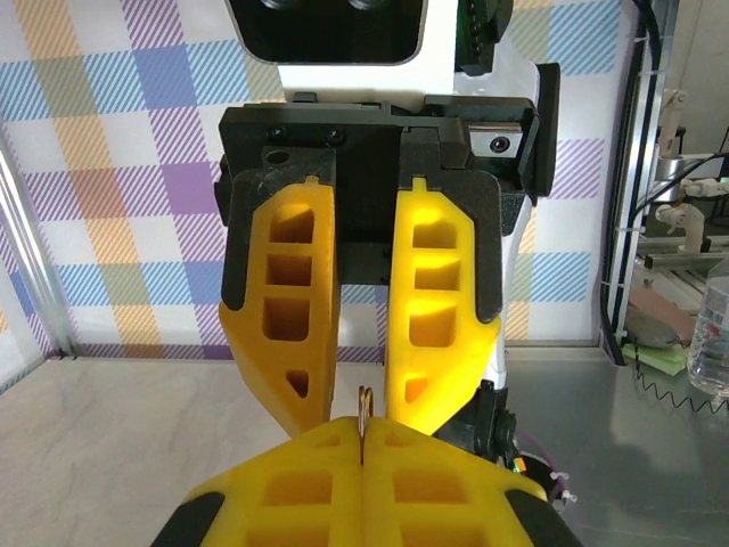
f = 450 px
Operator: So which is further, the spot at pixel (x=469, y=47) or the spot at pixel (x=42, y=447)?
a: the spot at pixel (x=469, y=47)
b: the spot at pixel (x=42, y=447)
Robot: b: the spot at pixel (x=42, y=447)
Operator: Is the spot at pixel (x=702, y=125) in front of the spot at pixel (x=257, y=128), as seen from the camera?
a: Yes
b: No
Robot: b: No
Operator: camera to the spot at pixel (x=252, y=305) distance pls
a: 6.9 in
b: 4.0 in
c: 2.3 in
d: 11.8 in
Robot: b: 4.0 in
Operator: How distant is the spot at pixel (x=252, y=305) from the spot at pixel (x=469, y=47)?
a: 7.2 in
b: 28.1 in
c: 14.2 in
Robot: a: 7.2 in
Operator: Tell me the distance between the spot at pixel (x=257, y=128) and the spot at pixel (x=702, y=125).
a: 50.4 in
b: 168.3 in
c: 112.6 in
d: 75.4 in
Robot: b: 168.3 in
